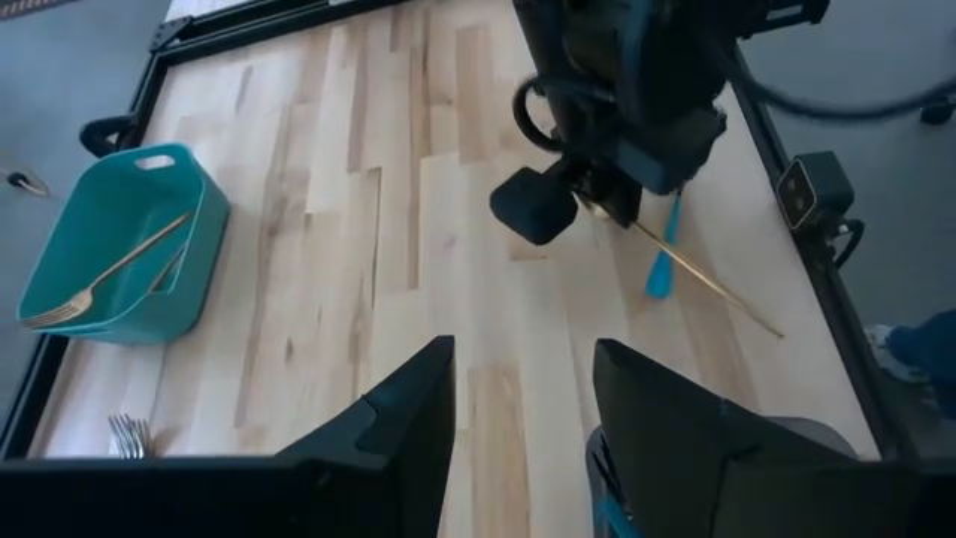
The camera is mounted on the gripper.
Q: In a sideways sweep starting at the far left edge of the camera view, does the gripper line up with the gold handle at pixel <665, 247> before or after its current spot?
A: after
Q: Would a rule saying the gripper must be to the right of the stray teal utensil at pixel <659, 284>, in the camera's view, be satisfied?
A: no
